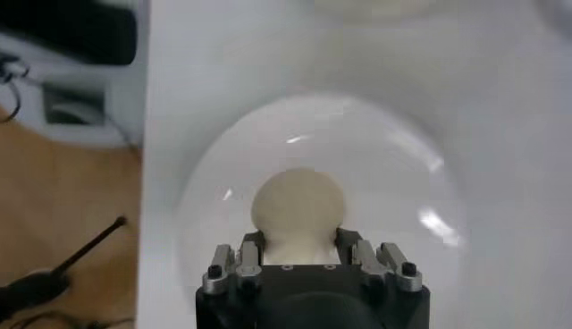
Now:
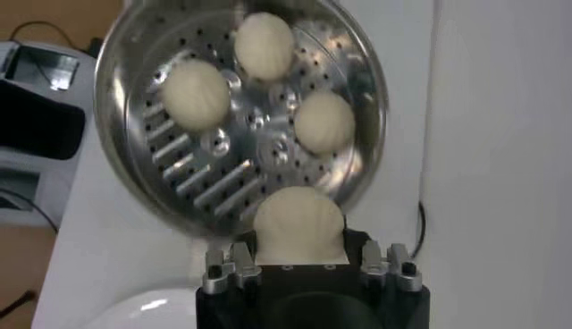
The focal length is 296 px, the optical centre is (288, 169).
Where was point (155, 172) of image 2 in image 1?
out of view
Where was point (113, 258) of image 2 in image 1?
[222, 79]
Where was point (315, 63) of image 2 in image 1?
out of view
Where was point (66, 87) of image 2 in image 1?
out of view
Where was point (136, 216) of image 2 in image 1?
[240, 23]
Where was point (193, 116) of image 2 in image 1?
out of view
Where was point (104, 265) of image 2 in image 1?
[211, 89]
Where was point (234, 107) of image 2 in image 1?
out of view
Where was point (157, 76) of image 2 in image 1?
out of view
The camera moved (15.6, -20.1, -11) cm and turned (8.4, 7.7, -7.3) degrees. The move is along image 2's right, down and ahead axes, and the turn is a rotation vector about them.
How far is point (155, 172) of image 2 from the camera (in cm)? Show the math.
In image 1: out of view, so can't triangulate
Depth ≈ 33.2 cm
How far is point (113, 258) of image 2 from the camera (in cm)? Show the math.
In image 1: (222, 79)
Lens distortion: small
Without the rotation = (222, 79) rotated by (-8.4, -7.7, 7.3) degrees = (191, 112)
Parallax in y = 112 - 258 = -146 px
Pixels from centre = 112 - 169 = -57 px
Depth = (focal length · move down - pixels from centre · move ahead) / parallax = (296 · (-20.1) - (-57) · (-11)) / (-146) = (-5949.6 - 627) / (-146) = -6576.6 / (-146) = 45.0 cm
